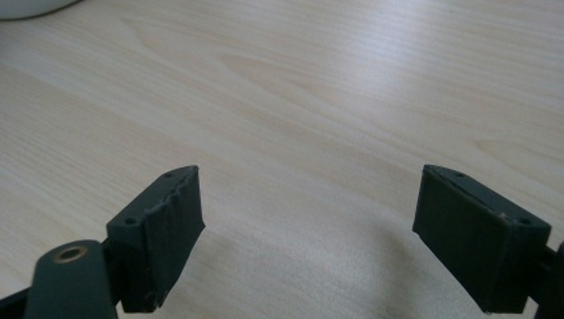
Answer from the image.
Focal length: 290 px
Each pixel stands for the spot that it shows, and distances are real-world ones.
distance from the spot at pixel (109, 28) to the spot at pixel (381, 72) is roughly 180 mm
distance from the spot at pixel (95, 153) to the spot at pixel (51, 132) is roughly 30 mm
distance from the spot at pixel (53, 243) to the spot at pixel (55, 32) is roughly 154 mm
The spot at pixel (53, 243) sits 114 mm from the camera.
Ranking the spot at pixel (109, 28) and the spot at pixel (51, 132) by depth, the farther comes out as the spot at pixel (109, 28).
Measured from the camera, the spot at pixel (55, 32) is 192 mm away.
When the spot at pixel (117, 96) and the spot at pixel (95, 153) are compared by distance to the camera, the closer is the spot at pixel (95, 153).
The spot at pixel (381, 72) is at a depth of 167 mm.
